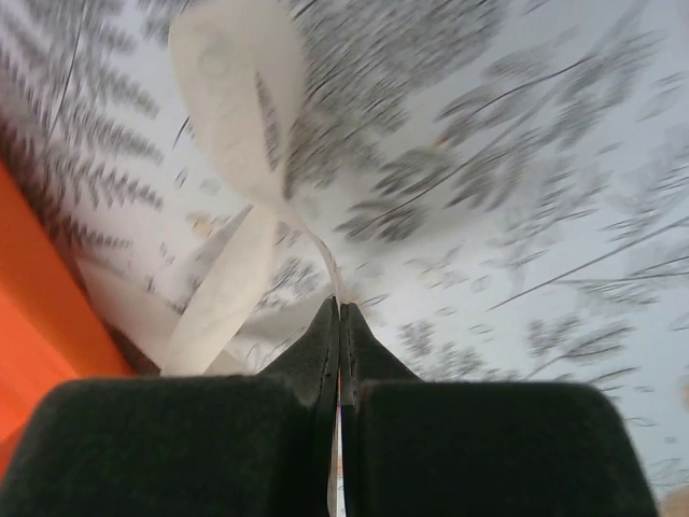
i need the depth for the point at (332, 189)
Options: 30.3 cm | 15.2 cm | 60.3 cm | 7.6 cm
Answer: 15.2 cm
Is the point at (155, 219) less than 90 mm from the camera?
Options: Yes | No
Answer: No
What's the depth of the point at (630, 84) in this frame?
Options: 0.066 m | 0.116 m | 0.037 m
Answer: 0.116 m
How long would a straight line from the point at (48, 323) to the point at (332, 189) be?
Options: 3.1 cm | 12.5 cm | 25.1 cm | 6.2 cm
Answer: 12.5 cm
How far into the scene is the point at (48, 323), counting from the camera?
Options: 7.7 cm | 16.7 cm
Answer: 16.7 cm
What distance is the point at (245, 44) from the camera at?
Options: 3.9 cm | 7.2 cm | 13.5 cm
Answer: 13.5 cm
